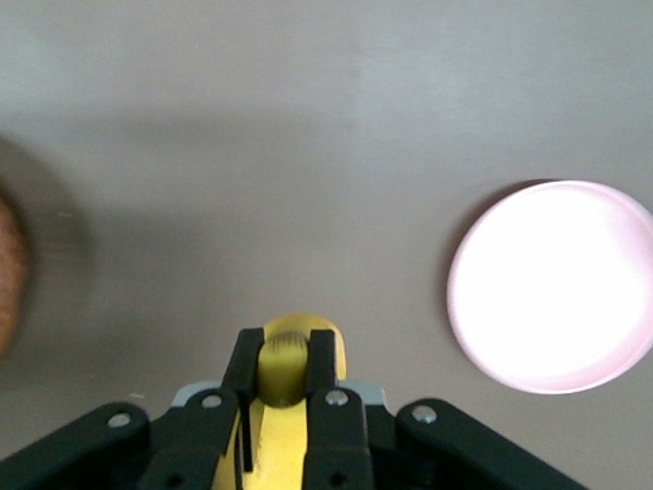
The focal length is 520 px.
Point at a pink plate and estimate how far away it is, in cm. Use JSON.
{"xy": [559, 287], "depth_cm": 47.0}
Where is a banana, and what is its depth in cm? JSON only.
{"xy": [288, 362], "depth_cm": 15.5}
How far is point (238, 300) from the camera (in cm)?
47.7
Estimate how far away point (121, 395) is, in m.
0.484
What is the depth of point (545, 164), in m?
0.467
